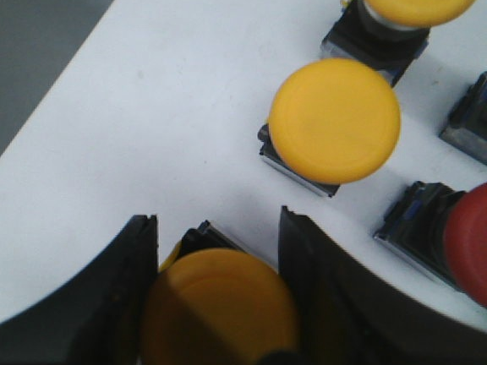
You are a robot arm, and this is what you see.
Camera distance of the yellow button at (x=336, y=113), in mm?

about 123 mm

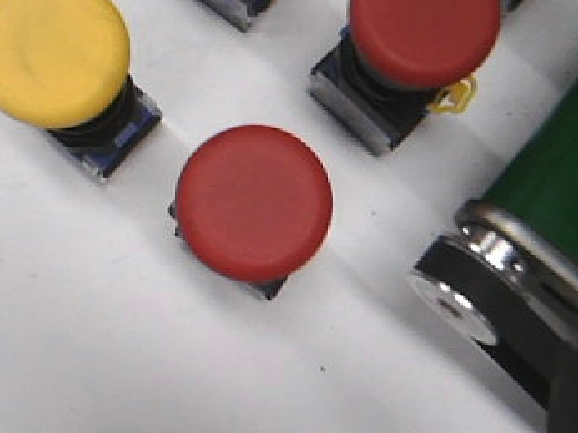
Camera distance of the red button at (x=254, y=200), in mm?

about 194 mm

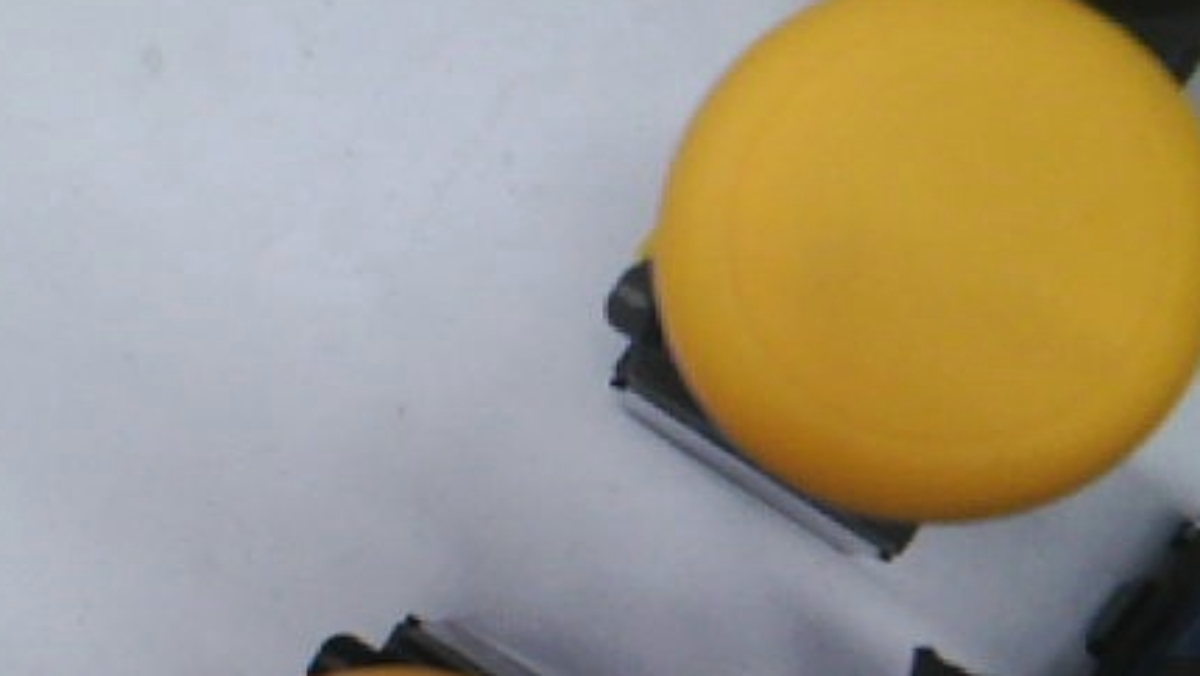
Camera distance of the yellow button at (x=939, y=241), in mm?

about 92 mm

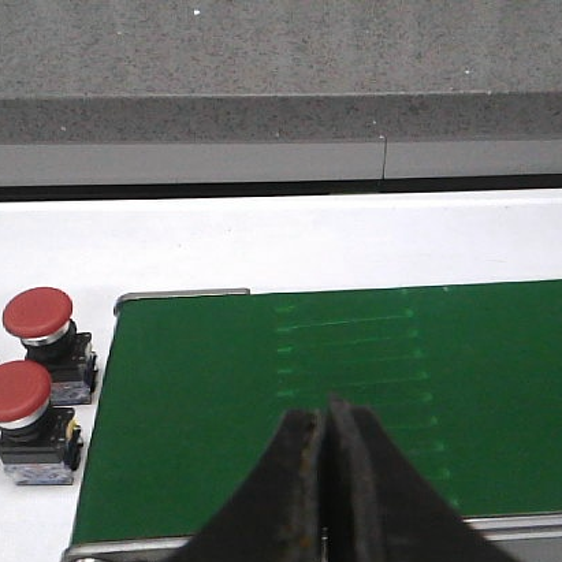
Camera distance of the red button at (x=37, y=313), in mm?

about 378 mm

